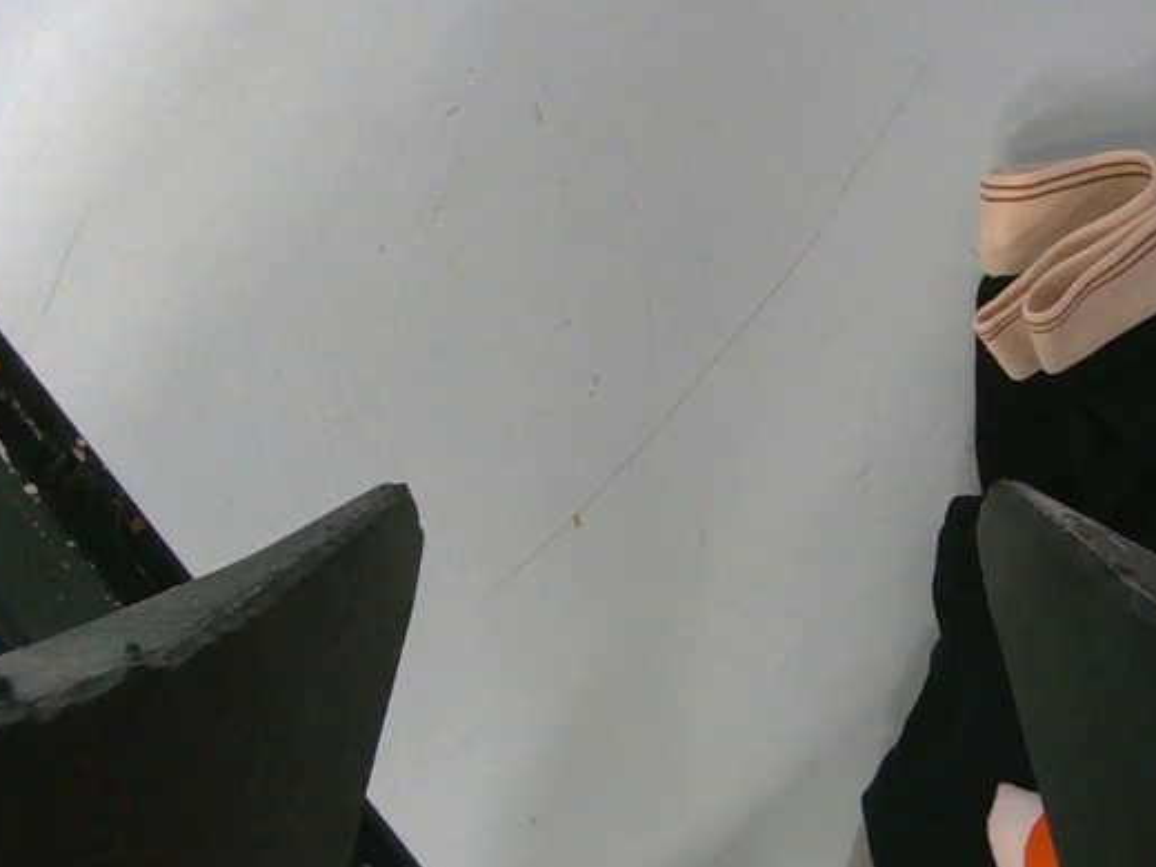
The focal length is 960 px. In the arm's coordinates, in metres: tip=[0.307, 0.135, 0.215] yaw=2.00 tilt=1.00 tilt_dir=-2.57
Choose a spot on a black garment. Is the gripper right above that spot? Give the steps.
Black garment: pixel (1130, 436)
Going straight down, the gripper lands at: (819, 491)
Offset right in the image ~ 0.099 m
Offset up in the image ~ 0.017 m
Image right, in the arm's axes = (cos(yaw), sin(yaw)) = (cos(2.00), sin(2.00)) = (-0.416, 0.909)
Image up, in the arm's axes = (-sin(yaw), cos(yaw)) = (-0.909, -0.416)
Move = offset right * image right + offset up * image up = 0.099 * (-0.416, 0.909) + 0.017 * (-0.909, -0.416) = (-0.057, 0.083) m
New position = tip + move = (0.307, 0.135) + (-0.057, 0.083) = (0.250, 0.218) m
Length of the move = sqrt((-0.057)**2 + 0.083**2) = 0.101 m
Lined up (within 0.02 m)? 0.101 >= 0.02, so no
